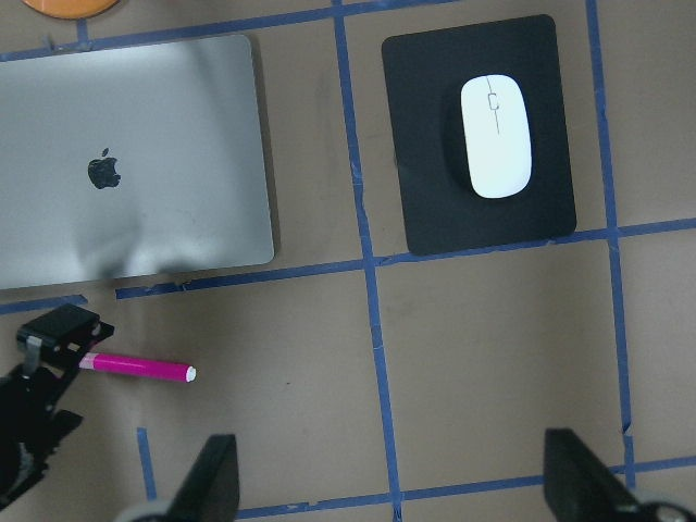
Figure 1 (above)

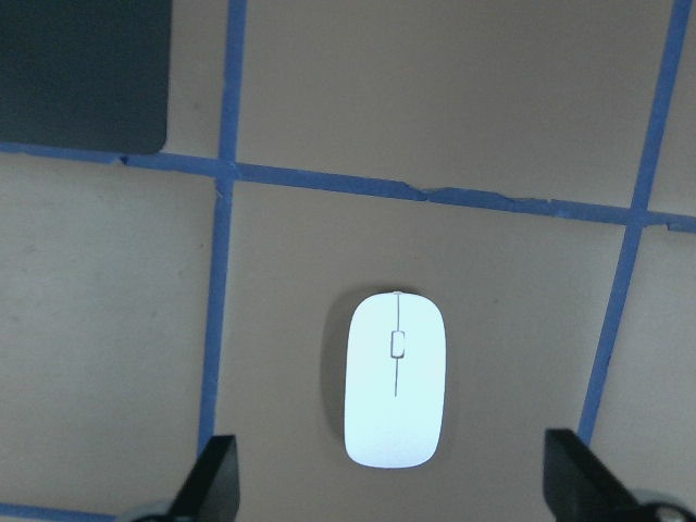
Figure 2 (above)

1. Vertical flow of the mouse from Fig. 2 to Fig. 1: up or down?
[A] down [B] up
[B]
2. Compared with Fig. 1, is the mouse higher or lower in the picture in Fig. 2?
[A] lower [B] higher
[A]
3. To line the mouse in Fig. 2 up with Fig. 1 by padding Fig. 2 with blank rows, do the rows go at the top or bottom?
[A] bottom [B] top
[A]
